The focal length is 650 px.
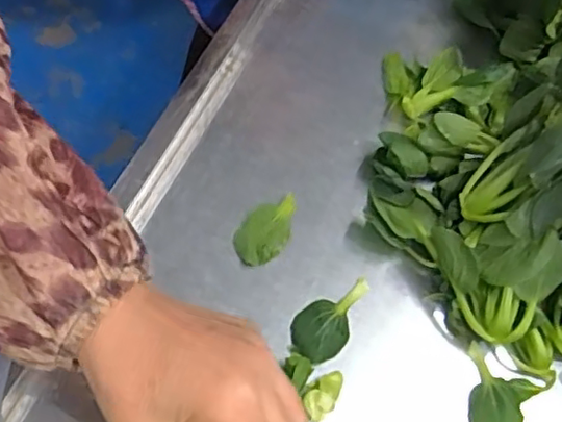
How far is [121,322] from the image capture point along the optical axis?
0.915 feet

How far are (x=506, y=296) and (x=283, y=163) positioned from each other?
0.607ft

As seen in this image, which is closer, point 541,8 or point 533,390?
point 533,390

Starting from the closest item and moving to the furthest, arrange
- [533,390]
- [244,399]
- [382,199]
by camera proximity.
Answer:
[244,399] < [533,390] < [382,199]

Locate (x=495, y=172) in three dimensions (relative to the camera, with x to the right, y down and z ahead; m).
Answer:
(0.141, -0.025, 0.431)

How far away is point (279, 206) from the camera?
47.1 cm

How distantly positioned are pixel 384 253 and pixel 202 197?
138mm

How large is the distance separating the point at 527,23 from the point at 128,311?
0.421m

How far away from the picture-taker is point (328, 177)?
0.496 metres

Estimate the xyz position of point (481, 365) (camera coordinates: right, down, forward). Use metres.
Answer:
(0.134, 0.103, 0.440)

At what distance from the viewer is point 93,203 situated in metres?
0.308

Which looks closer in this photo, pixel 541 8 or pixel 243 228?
pixel 243 228

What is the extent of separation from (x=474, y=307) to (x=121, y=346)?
0.248 m

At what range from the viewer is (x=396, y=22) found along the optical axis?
57.4 centimetres

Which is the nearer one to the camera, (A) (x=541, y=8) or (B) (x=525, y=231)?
(B) (x=525, y=231)

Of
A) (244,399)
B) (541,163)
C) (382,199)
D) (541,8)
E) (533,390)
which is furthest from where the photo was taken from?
(541,8)

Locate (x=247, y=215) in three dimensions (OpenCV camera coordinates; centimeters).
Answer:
(-2.4, 0.3, 46.9)

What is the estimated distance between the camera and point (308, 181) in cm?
49.1

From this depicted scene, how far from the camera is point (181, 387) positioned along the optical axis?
26.6 centimetres

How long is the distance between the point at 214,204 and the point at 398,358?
0.166 m

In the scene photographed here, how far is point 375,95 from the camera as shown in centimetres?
53.2

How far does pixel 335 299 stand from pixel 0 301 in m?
0.235

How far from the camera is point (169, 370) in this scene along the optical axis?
0.884 ft
